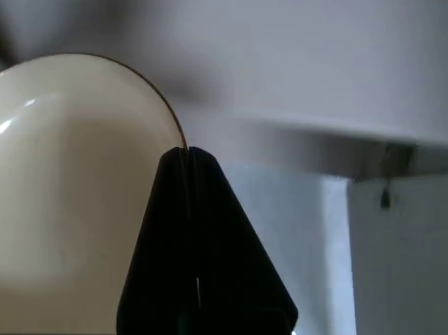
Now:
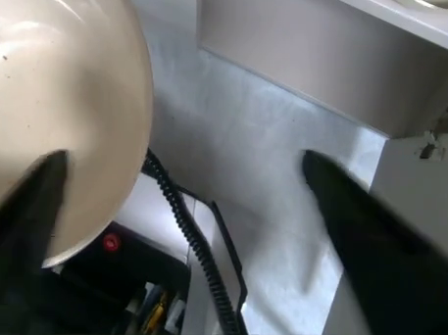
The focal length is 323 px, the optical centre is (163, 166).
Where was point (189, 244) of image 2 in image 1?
out of view
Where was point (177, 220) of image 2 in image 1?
out of view
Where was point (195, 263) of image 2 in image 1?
out of view
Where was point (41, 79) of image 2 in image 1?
out of view
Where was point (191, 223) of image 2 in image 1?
out of view
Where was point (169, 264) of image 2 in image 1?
out of view
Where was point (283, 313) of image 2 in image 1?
out of view
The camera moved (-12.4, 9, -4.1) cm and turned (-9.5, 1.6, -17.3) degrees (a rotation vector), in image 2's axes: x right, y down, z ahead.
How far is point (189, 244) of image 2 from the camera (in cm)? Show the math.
In image 1: out of view, so can't triangulate
Depth by eye ≈ 47.6 cm
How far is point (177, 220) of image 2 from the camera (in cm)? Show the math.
In image 1: out of view, so can't triangulate
Depth by eye ≈ 47.2 cm
